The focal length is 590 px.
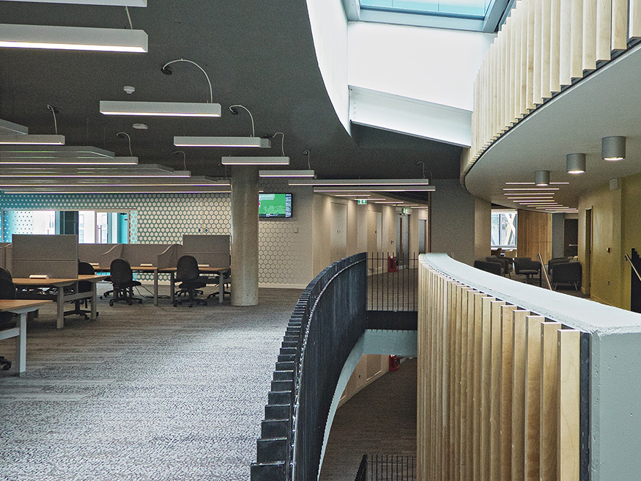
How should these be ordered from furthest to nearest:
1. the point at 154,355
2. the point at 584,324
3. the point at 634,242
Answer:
the point at 634,242 → the point at 154,355 → the point at 584,324

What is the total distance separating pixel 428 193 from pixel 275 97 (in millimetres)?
12549

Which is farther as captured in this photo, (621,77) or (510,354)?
(621,77)

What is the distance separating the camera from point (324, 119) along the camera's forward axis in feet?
26.5

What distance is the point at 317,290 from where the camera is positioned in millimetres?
5083

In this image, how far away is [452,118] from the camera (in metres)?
9.36

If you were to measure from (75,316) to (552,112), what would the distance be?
31.5ft

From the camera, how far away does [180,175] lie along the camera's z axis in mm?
13783

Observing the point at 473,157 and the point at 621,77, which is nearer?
the point at 621,77

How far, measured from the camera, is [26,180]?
53.8 ft

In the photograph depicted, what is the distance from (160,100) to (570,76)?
5.07m

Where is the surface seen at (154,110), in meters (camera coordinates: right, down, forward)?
(-1.64, -1.31, 6.14)

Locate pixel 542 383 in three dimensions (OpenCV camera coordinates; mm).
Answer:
(808, 515, 2075)

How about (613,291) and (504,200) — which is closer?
(613,291)

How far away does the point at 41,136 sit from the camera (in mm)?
7994

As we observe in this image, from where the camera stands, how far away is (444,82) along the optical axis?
903cm

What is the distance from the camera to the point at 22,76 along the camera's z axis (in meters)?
6.40

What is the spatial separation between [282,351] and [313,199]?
14.6 meters

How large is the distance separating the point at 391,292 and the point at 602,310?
10895 millimetres

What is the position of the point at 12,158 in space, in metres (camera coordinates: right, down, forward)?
(-5.61, -1.52, 11.56)

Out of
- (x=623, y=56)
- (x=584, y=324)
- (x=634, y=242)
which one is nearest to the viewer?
(x=584, y=324)

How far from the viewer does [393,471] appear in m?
12.3

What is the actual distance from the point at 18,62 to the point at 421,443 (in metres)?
5.32
